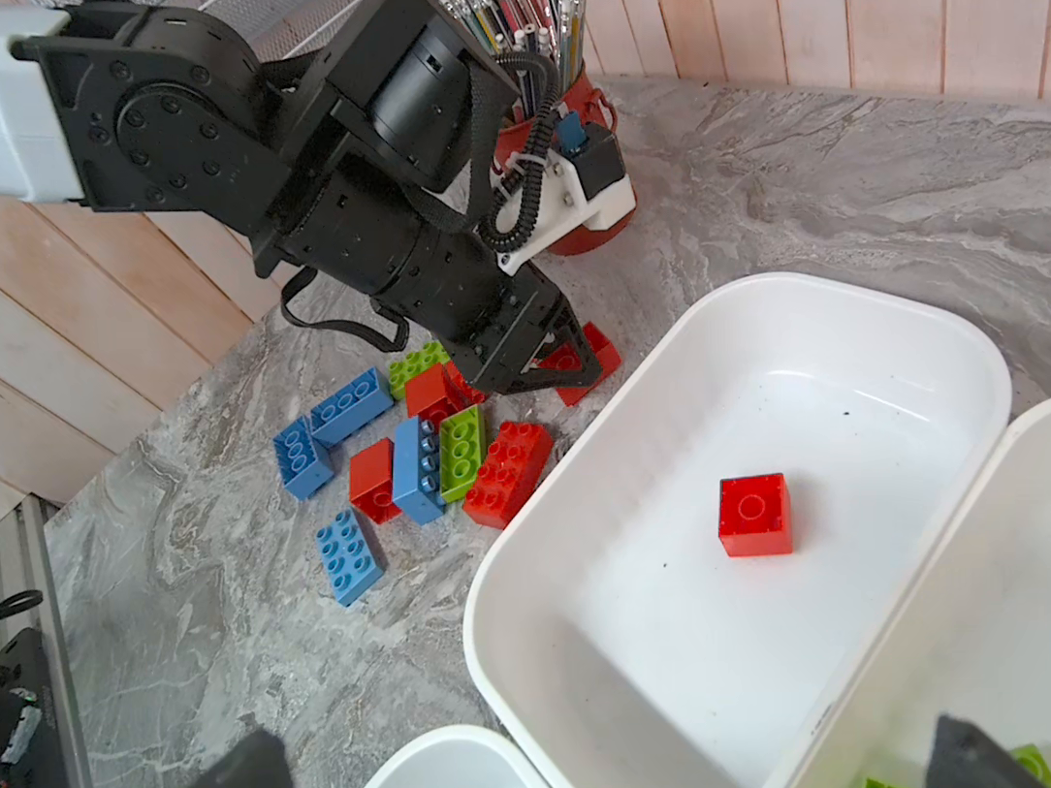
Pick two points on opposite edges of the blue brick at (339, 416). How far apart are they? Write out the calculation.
Actual size ≈ 6.6 cm
Edge pixels: (312, 436), (383, 385)
Apparent size = √((383 − 312)² + (436 − 385)²) = 87 px
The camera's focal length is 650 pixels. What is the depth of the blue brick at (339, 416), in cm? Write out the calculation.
Distance from the camera = focal length × actual size ÷ apparent size = 650 × 6.6 ÷ 87 = 49.3 cm
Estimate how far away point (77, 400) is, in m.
0.691
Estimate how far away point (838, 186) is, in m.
0.471
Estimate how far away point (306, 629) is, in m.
0.424
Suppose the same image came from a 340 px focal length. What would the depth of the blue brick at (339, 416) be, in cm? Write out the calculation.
Distance from the camera = focal length × actual size ÷ apparent size = 340 × 6.6 ÷ 87 = 25.8 cm
